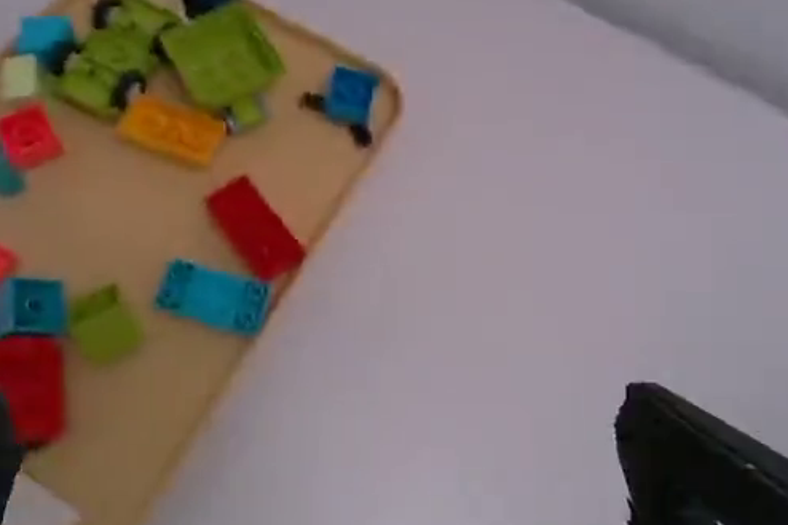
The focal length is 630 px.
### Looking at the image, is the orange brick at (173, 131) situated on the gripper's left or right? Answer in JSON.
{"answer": "left"}

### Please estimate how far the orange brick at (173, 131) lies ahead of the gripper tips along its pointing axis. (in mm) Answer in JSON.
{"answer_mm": 321}

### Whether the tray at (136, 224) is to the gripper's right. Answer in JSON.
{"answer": false}

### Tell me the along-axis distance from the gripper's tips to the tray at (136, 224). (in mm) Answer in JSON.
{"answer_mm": 285}

